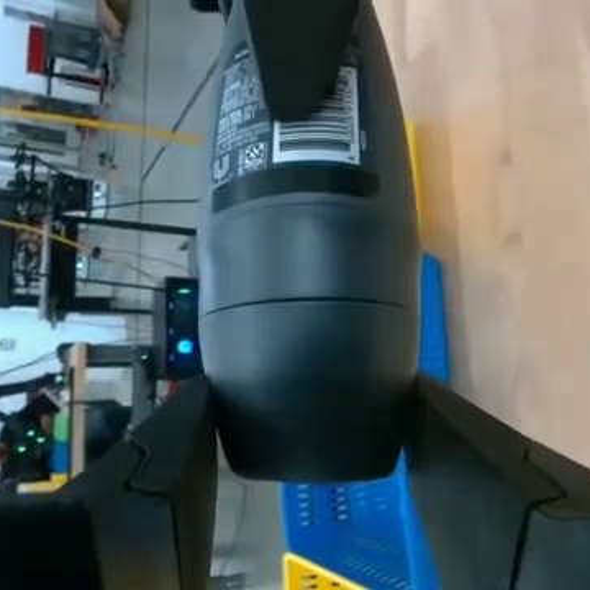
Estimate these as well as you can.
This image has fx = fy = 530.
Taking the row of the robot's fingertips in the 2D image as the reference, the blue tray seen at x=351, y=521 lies below it.
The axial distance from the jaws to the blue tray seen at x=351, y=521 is 0.242 m.
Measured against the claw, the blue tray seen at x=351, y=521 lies right.
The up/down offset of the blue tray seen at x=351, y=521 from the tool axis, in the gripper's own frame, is 0.257 m down.
